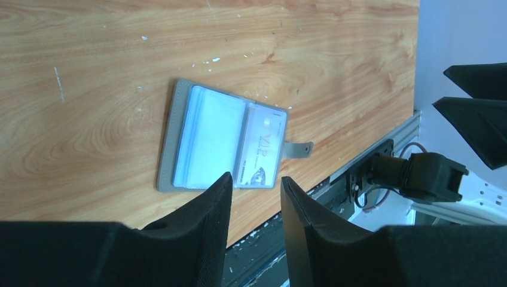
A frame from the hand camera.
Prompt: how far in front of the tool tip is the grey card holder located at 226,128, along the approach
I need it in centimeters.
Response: Still 10.0 centimeters.

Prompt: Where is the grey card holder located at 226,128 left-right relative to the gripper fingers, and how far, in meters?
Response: About 0.034 meters to the left.

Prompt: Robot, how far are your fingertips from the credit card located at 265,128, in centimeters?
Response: 15.7 centimeters, roughly.

